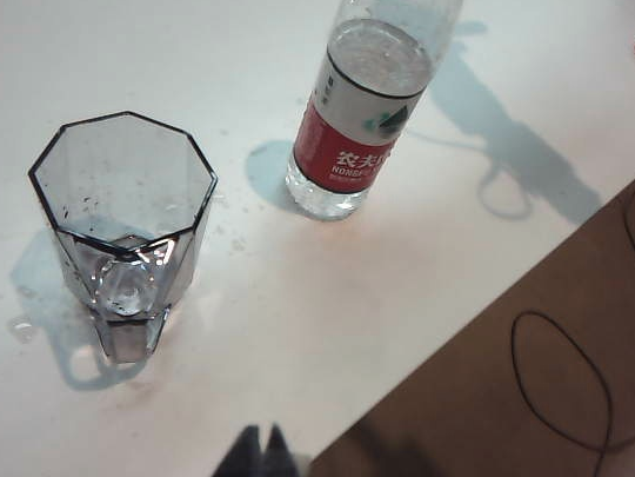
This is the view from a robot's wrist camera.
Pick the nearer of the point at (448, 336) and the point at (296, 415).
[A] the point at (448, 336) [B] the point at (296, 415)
[B]
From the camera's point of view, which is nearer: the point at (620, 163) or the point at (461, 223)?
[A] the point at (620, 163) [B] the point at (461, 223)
[B]
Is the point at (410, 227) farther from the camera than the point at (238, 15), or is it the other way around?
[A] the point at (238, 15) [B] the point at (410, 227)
[A]
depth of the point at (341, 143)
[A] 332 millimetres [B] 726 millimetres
[A]
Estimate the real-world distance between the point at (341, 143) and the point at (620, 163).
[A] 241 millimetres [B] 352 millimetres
[B]
